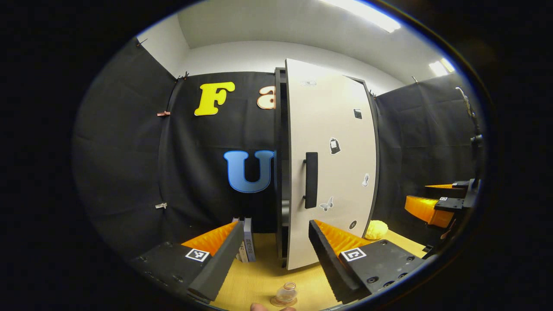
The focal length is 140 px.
Is the distance from the camera to the spot at pixel (182, 100) greater than the distance to the spot at pixel (315, 56)? Format: JSON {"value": false}
Looking at this photo, what's the depth of the spot at pixel (175, 131) (centimetres)? Format: JSON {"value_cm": 75.0}
Find the distance between the spot at pixel (258, 181) and the camera. Report lengths in centimetres. Format: JSON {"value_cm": 84.5}
How big is the depth gap between the spot at pixel (245, 71) and the spot at pixel (206, 250) (centimetres)? Format: JSON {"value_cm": 79.2}
Distance of the spot at pixel (252, 188) from the lens (centimetres)? Format: JSON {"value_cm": 84.0}
